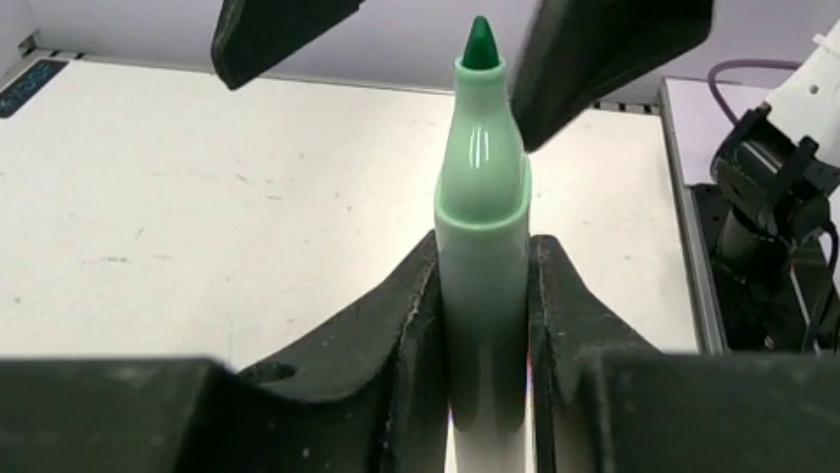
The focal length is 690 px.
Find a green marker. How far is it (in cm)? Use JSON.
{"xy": [483, 195], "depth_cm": 10.0}
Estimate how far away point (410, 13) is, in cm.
76.4
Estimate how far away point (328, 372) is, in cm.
7.5
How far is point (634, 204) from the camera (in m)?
0.653
